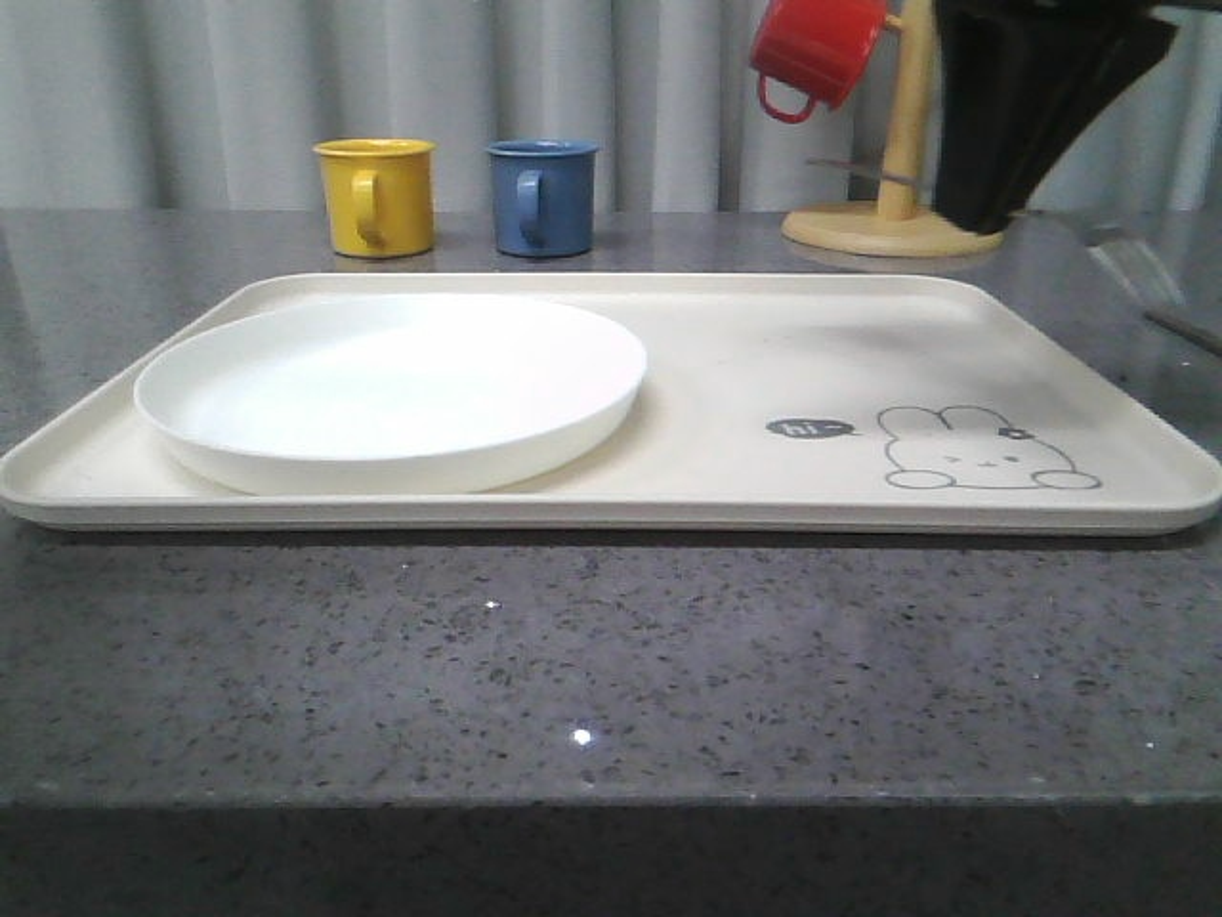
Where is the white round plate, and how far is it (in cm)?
(230, 392), 37.8 cm
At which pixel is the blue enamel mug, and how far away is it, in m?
(543, 190), 0.593 m
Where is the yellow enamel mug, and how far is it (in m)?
(379, 191), 0.588 m
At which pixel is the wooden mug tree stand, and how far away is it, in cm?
(898, 222), 66.5 cm
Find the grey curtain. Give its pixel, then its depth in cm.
(109, 107), 74.8 cm
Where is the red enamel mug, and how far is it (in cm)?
(818, 50), 60.8 cm
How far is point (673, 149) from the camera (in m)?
0.753
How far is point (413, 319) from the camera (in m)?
0.434
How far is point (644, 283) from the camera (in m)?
0.506
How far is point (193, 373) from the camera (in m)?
0.368
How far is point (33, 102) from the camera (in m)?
0.739
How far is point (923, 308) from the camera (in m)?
0.496
